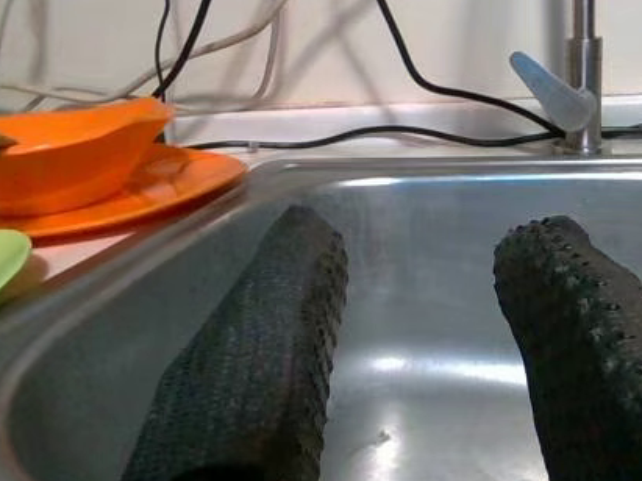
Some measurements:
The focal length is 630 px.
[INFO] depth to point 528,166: 17.4 inches
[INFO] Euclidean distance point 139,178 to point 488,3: 12.4 inches
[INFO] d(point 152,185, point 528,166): 11.1 inches
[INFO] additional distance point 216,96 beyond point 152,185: 5.5 inches
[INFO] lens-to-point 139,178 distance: 19.3 inches
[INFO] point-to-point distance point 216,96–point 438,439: 15.1 inches
